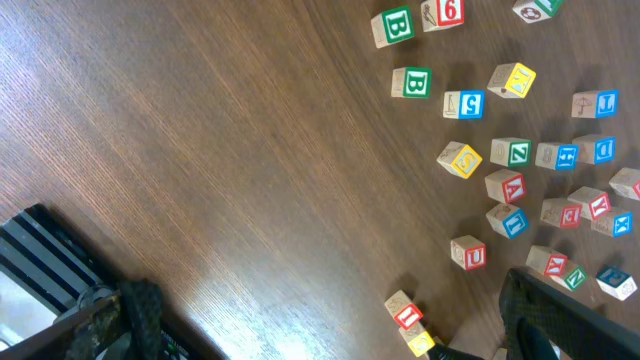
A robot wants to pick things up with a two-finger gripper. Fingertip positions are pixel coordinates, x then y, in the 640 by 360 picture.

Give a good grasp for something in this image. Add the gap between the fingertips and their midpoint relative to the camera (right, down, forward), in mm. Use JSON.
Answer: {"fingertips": [[403, 110], [411, 57]], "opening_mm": 57, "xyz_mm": [96, -108, 360]}

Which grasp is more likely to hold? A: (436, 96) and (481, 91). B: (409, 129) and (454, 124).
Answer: A

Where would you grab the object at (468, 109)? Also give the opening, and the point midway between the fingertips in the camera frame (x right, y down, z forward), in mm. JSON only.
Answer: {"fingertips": [[453, 130], [462, 76]], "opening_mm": 62, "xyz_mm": [160, -90, 378]}

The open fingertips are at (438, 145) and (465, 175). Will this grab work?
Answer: Yes

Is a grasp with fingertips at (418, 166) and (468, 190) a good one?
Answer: No

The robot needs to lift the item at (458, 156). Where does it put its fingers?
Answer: [[429, 145], [478, 172]]

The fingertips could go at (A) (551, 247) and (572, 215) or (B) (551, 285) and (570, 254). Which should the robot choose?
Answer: B

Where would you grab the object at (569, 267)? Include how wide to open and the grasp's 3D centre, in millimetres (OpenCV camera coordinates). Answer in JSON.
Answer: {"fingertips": [[541, 279], [561, 248]], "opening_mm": 53, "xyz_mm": [334, 120, 467]}

